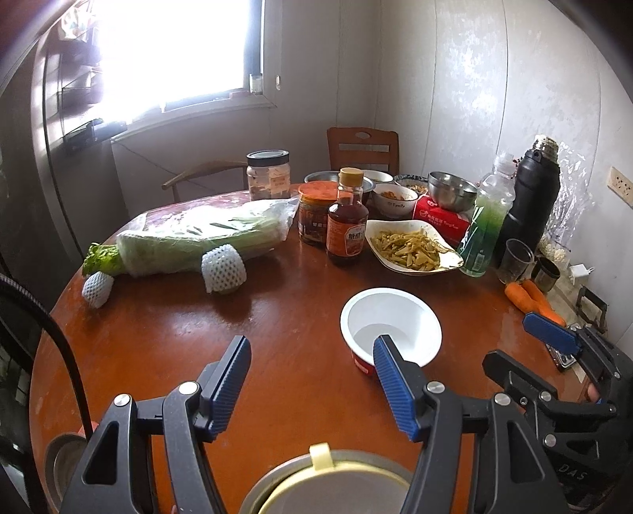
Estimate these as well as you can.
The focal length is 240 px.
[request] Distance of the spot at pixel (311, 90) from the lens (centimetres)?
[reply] 104.4 centimetres
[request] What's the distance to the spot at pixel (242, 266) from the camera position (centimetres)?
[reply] 32.3 centimetres
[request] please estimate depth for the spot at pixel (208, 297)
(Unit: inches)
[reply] 13.0 inches
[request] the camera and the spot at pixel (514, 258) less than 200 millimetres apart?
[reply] No
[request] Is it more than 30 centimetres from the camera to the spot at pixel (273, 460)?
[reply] No
